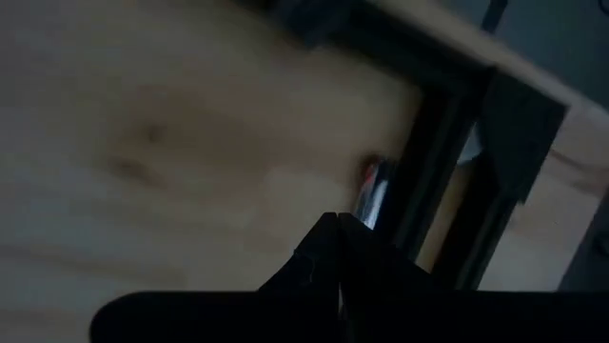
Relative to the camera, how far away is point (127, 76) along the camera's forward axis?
127mm

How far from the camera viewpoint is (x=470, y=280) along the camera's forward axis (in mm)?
187

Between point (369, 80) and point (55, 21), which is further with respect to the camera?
point (369, 80)

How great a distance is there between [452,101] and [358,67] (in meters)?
0.050

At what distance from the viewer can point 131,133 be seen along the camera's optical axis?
5.22 inches

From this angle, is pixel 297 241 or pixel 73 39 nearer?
pixel 73 39

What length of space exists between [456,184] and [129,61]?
17.8 cm

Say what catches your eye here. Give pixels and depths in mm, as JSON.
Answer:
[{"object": "dark frame rail", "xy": [429, 181], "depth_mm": 160}, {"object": "single battery", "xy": [374, 191], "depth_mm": 161}]

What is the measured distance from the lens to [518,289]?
0.217 m

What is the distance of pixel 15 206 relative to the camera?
0.126m

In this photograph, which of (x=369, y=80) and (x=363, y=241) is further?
(x=369, y=80)

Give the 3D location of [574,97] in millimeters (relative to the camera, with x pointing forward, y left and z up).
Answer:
(201, -176, 50)

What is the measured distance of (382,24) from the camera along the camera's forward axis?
0.131 m

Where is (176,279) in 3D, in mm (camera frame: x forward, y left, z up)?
(153, 65, -53)

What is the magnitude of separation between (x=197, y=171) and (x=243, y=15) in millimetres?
73

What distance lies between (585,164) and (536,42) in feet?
0.323

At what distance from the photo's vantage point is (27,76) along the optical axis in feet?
0.386

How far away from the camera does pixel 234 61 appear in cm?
13.8
